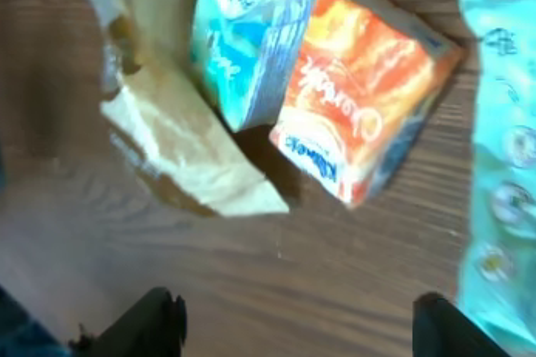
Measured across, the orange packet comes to 5 centimeters.
